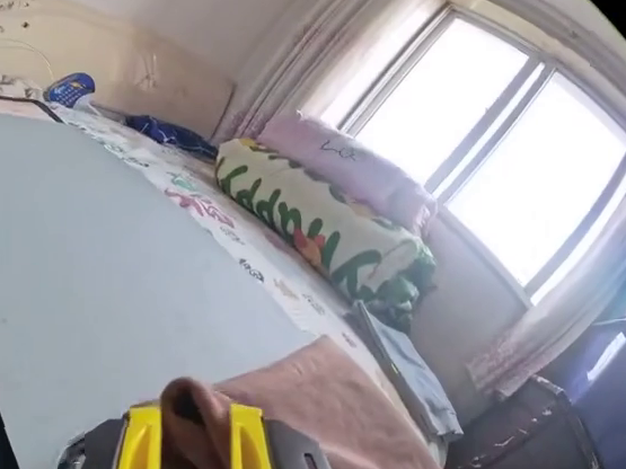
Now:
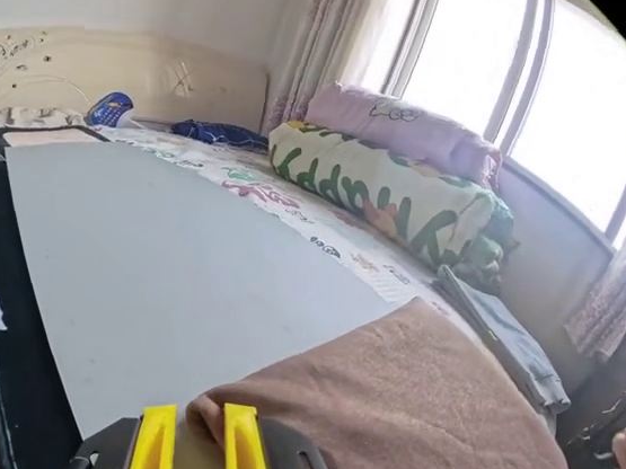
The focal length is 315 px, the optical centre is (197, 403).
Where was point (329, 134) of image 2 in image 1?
[278, 158]
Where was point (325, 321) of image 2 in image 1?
[241, 346]
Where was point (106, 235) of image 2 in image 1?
[45, 230]
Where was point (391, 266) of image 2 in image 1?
[310, 295]
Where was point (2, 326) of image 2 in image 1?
out of view
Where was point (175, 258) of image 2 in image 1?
[109, 266]
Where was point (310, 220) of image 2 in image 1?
[242, 240]
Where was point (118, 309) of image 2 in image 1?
[50, 314]
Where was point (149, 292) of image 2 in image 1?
[81, 300]
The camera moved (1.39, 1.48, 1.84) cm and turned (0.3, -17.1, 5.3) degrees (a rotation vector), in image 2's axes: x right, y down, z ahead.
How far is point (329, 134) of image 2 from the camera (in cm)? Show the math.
Match in image 1: (278, 158)
Lens distortion: too large to triangulate
Estimated depth ≈ 94.4 cm
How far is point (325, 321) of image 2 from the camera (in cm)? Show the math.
Match in image 1: (241, 346)
Lens distortion: too large to triangulate
Estimated depth ≈ 33.9 cm
